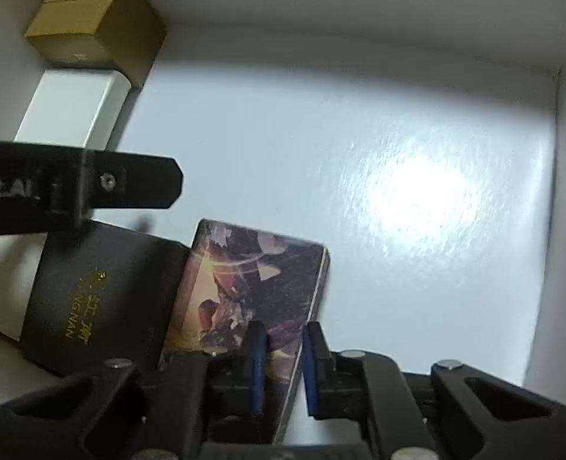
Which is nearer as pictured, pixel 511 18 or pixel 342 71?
pixel 511 18

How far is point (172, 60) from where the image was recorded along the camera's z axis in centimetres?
24.3

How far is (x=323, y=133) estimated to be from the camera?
0.212 metres

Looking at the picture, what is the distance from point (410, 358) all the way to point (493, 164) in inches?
3.81

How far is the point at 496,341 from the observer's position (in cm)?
17.1

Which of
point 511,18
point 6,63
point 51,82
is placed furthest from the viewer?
point 51,82

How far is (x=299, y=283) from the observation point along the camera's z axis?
0.571 ft

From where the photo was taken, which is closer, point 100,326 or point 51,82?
point 100,326

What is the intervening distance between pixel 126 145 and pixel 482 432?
22.6 centimetres

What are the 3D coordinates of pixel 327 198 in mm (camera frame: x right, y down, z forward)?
(21, -14, 204)

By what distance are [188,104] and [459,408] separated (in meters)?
0.208

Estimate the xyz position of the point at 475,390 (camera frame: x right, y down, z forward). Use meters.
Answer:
(0.040, 0.034, 0.082)

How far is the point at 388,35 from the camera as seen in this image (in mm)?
211

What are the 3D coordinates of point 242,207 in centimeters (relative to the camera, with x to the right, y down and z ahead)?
(-1.9, -1.1, 21.1)

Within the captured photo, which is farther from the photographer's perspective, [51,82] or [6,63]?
[51,82]

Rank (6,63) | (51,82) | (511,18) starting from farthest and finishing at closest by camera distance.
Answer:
1. (51,82)
2. (6,63)
3. (511,18)

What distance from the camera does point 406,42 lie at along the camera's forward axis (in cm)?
21.2

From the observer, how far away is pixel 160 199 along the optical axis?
0.514ft

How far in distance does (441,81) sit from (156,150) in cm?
15.3

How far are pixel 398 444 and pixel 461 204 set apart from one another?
149mm

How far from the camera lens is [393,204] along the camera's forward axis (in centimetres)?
19.6

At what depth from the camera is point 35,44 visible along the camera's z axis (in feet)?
0.692

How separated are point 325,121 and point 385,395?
15.9cm
